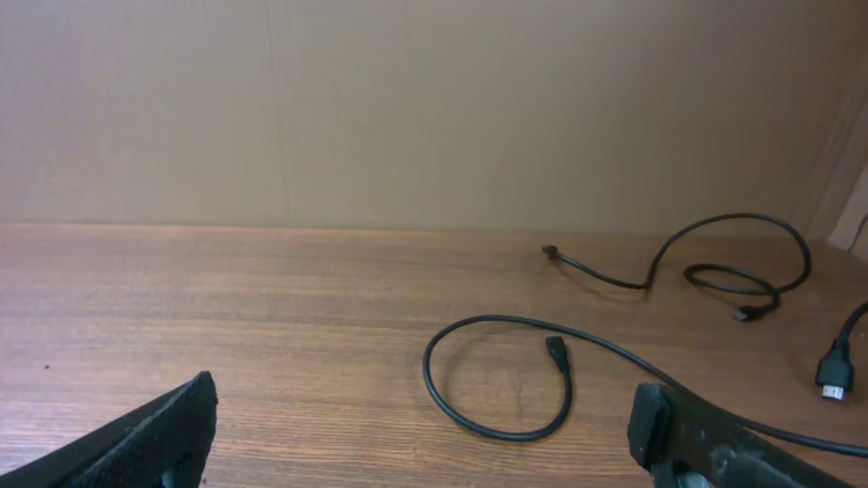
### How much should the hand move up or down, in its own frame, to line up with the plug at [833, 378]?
Go 0.176 metres down.

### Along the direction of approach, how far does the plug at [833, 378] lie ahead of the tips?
Around 0.207 metres forward.

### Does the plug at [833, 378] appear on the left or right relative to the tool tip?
Going by the photo, right.

